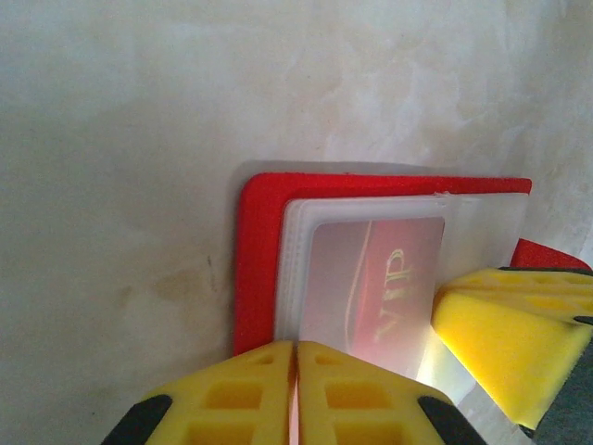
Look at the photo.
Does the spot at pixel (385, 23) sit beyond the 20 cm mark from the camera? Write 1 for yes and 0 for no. 0
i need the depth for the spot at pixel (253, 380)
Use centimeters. 7.1 cm.
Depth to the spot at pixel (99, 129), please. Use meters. 0.060 m.
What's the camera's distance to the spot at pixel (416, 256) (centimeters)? 11.6 cm.
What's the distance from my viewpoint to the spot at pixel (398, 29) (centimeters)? 9.7 cm.
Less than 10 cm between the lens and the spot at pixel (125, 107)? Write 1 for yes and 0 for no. 1
